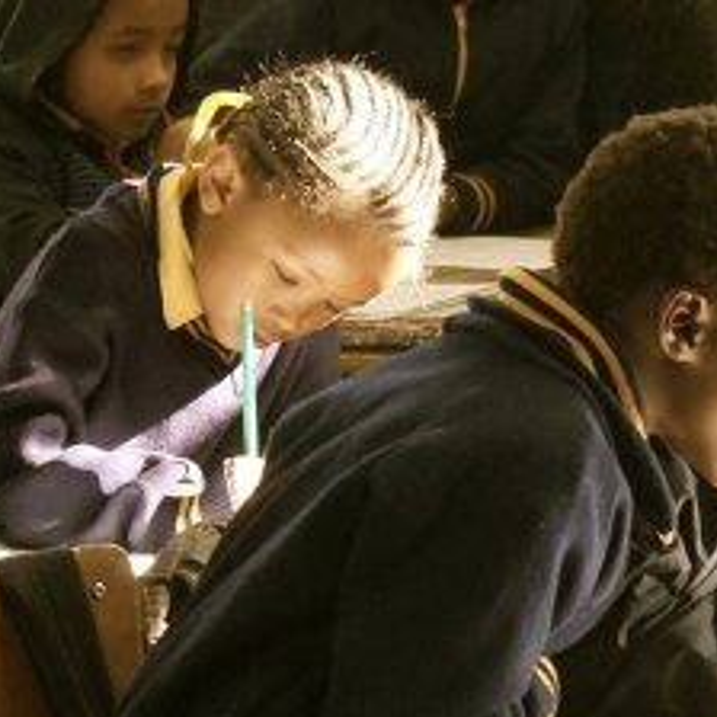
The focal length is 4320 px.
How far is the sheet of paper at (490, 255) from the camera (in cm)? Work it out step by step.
Endpoints: (428, 253), (551, 253)
Physical size ≈ 18.4 cm
Apparent size = 551 - 428 = 123 px
Depth = focal length · physical size / apparent size = 4320 · 18.4 / 123 = 646.2 cm
